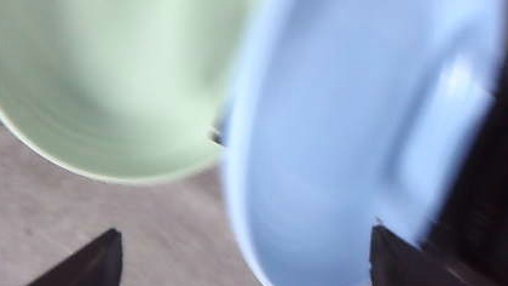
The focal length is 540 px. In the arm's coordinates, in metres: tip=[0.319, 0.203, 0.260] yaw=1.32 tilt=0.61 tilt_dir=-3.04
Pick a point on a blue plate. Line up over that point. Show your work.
Blue plate: at (371, 58)
Spot straight below the gripper: (312, 235)
Gap right in the image: about 0.030 m
Gap up in the image: about 0.087 m
Image right, in the arm's axes = (cos(yaw), sin(yaw)) = (cos(1.32), sin(1.32)) = (0.248, 0.969)
Image up, in the arm's axes = (-sin(yaw), cos(yaw)) = (-0.969, 0.248)
Move = gap right * image right + gap up * image up = 0.030 * (0.248, 0.969) + 0.087 * (-0.969, 0.248) = (-0.077, 0.051) m
New position = tip + move = (0.319, 0.203) + (-0.077, 0.051) = (0.242, 0.254) m
Length of the move = sqrt((-0.077)^2 + 0.051^2) = 0.092 m
Lined up before the move (within 0.02 m)? 0.092 >= 0.02, so no
